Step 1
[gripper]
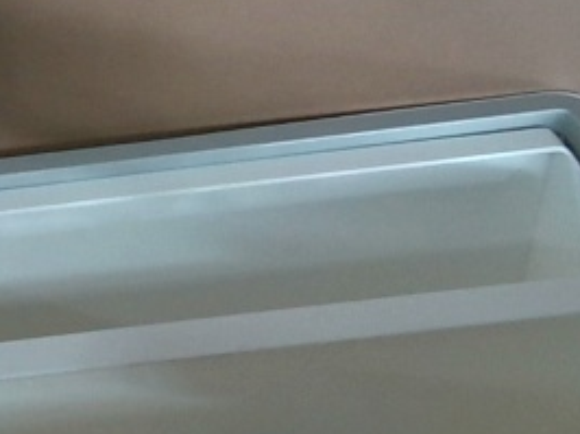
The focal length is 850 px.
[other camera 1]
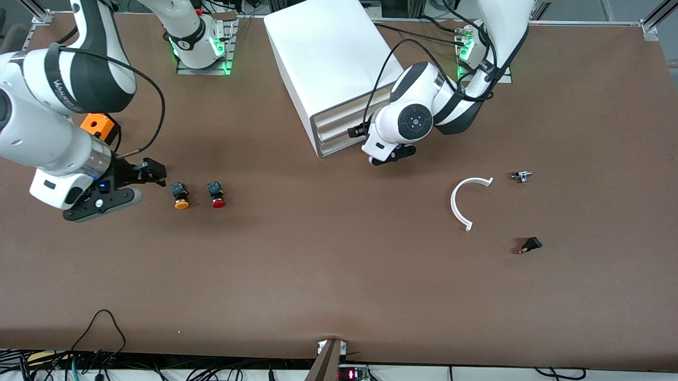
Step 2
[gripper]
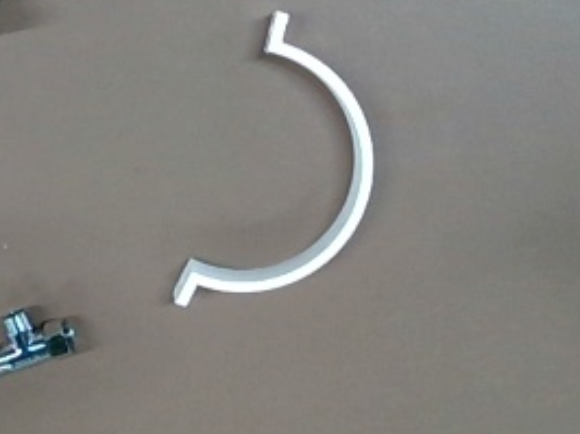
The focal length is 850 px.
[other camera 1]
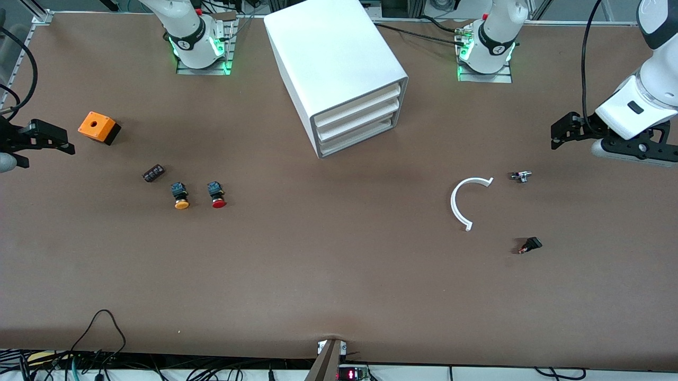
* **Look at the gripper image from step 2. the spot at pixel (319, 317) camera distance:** 57.1 centimeters.
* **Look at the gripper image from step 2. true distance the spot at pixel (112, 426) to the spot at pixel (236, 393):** 8.6 centimeters.
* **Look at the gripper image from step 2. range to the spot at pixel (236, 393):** 57.3 centimeters.
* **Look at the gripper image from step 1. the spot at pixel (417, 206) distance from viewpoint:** 28.5 centimeters.
